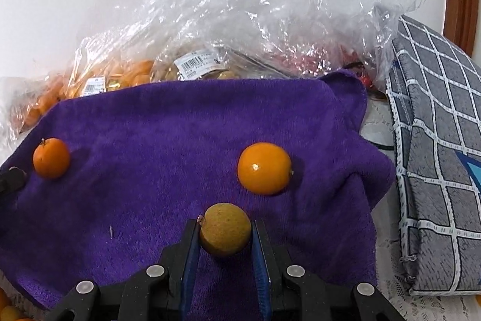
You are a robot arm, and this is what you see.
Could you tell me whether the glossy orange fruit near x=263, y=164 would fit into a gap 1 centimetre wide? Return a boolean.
false

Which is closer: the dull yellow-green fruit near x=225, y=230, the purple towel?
the dull yellow-green fruit

